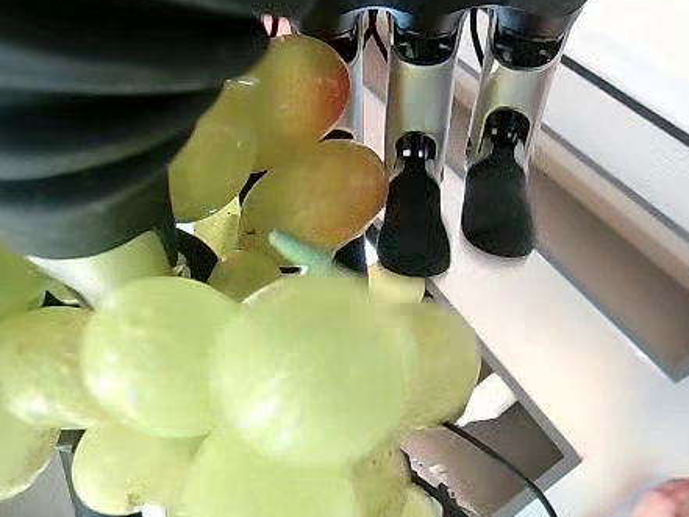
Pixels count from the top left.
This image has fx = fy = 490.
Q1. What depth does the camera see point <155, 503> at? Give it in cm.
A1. Its depth is about 6.2 cm.

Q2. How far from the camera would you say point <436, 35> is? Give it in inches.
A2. Around 4.5 in.

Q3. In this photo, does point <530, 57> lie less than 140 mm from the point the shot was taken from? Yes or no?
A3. yes

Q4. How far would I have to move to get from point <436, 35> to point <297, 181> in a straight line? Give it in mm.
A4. ~50 mm

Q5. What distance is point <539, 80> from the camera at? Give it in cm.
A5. 11.9 cm from the camera.

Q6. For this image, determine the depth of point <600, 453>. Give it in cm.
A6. Point <600, 453> sits about 109.3 cm away.

